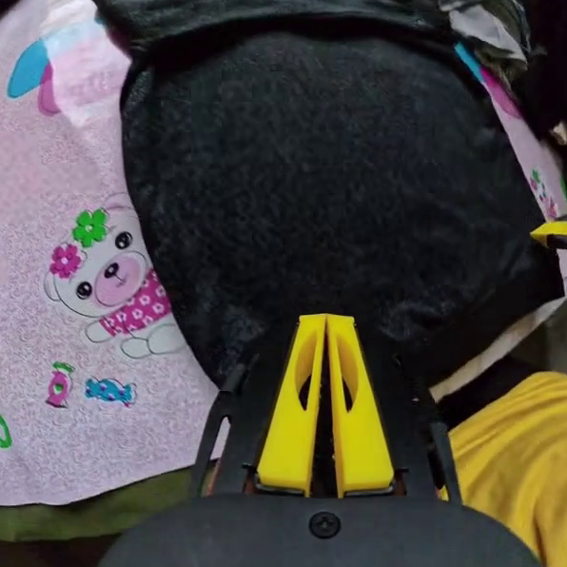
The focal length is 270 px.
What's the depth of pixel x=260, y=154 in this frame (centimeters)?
17.5 centimeters.
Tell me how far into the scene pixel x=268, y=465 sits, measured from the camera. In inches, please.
2.3 inches.
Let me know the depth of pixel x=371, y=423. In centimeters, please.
6.7 centimeters.
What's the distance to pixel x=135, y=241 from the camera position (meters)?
0.162 meters.
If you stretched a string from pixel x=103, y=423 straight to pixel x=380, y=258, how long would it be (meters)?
0.229 meters.
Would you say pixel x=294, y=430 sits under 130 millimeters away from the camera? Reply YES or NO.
YES.
